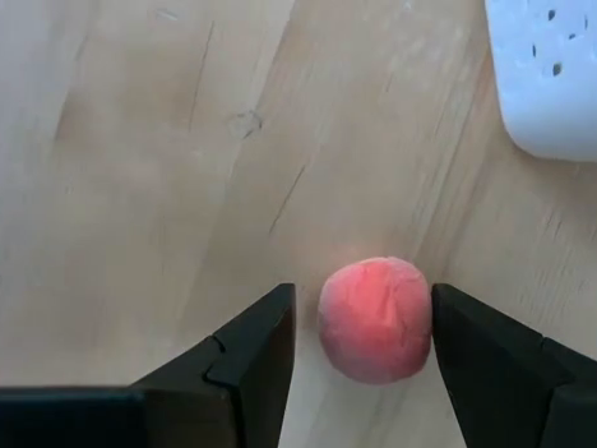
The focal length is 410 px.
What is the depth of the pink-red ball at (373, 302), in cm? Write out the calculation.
True span ≈ 3.2 cm
Edges: (371, 258), (379, 384)
Span in the image = √((379 − 371)² + (384 − 258)²) = 126 px
Depth = focal length × true span ÷ span in the image = 410 × 3.2 ÷ 126 = 10.4 cm
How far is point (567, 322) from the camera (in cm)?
13.1
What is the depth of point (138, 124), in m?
0.106
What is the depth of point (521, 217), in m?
0.124
